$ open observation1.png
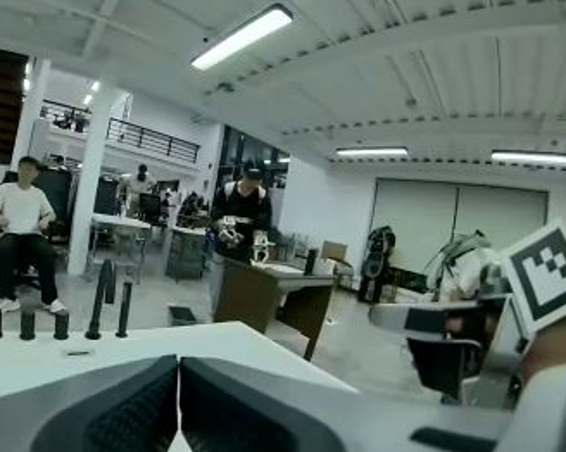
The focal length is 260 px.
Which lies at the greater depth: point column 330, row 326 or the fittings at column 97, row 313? point column 330, row 326
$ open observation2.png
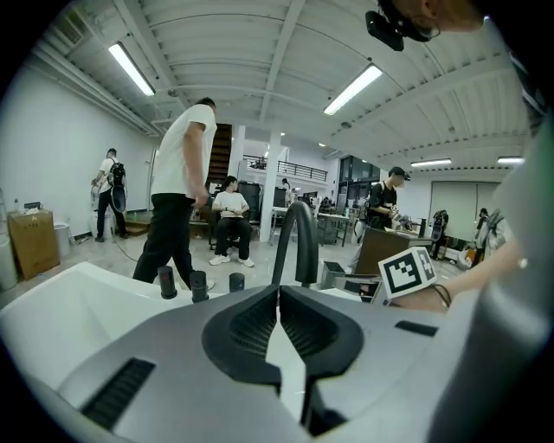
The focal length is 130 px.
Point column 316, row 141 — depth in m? 3.03
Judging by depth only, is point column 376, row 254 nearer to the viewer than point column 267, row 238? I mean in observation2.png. Yes.
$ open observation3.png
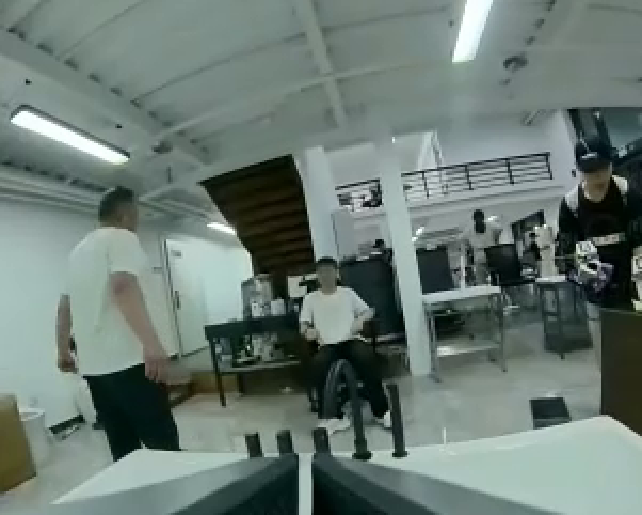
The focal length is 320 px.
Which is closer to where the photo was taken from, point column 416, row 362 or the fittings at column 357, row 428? fittings at column 357, row 428
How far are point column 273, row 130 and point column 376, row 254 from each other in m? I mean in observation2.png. 3.12
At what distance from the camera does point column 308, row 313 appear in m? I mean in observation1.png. 2.30
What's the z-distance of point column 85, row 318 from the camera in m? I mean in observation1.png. 1.68
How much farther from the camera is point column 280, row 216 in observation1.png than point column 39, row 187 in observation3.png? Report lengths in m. 3.99
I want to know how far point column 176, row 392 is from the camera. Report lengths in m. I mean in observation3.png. 3.47
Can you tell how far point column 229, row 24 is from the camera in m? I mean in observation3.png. 2.02
